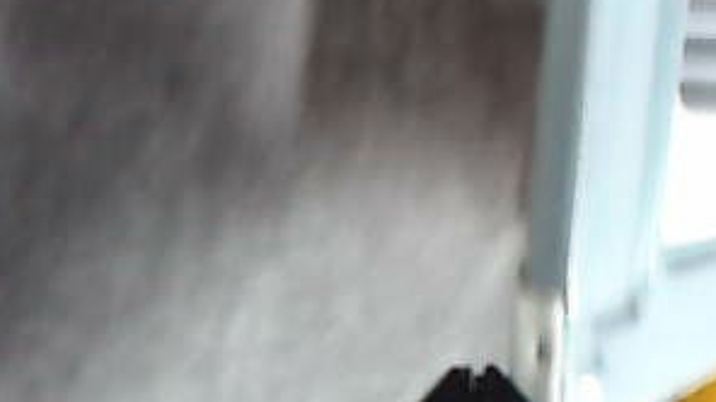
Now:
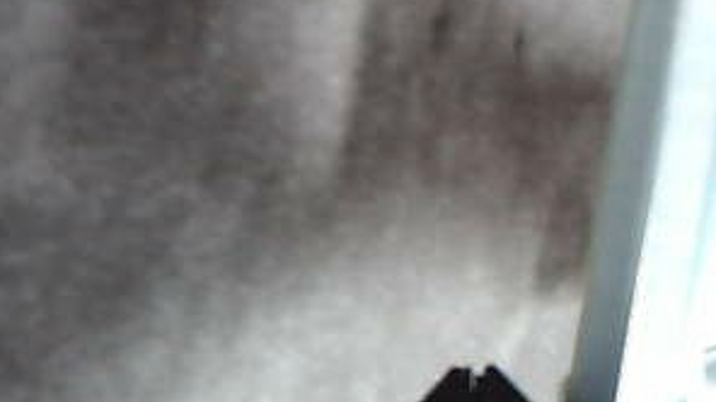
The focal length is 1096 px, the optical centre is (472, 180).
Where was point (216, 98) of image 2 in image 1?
[173, 13]
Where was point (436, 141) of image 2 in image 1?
[401, 65]
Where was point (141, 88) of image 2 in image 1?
[97, 1]
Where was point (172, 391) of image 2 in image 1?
[152, 297]
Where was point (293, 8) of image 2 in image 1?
out of view
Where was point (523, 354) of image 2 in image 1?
[507, 283]
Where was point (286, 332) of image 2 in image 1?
[262, 246]
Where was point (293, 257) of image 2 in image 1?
[263, 173]
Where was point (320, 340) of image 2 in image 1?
[297, 255]
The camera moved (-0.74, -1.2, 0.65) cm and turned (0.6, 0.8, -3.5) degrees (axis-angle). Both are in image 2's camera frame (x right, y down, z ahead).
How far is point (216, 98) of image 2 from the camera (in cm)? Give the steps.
Same point in image 1: (173, 13)
Lens distortion: small
With the camera's turn undone = (173, 13) rotated by (-0.6, -0.8, 3.5) degrees = (167, 6)
Parallax in y = 6 - 98 = -92 px
Pixels from centre = 6 - 180 = -174 px
Depth = (focal length × move down - pixels from centre × move ahead) / parallax = (1096 × (-1.2) - (-174) × 0.65) / (-92) = (-1315.2 - (-113.1)) / (-92) = -1202.1 / (-92) = 13.1 cm
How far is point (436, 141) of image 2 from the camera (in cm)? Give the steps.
Same point in image 1: (401, 65)
Lens distortion: small
With the camera's turn undone = (401, 65) rotated by (-0.6, -0.8, 3.5) degrees = (393, 72)
Parallax in y = 72 - 141 = -69 px
Pixels from centre = 72 - 180 = -108 px
Depth = (focal length × move down - pixels from centre × move ahead) / parallax = (1096 × (-1.2) - (-108) × 0.65) / (-69) = (-1315.2 - (-70.2)) / (-69) = -1245 / (-69) = 18.0 cm
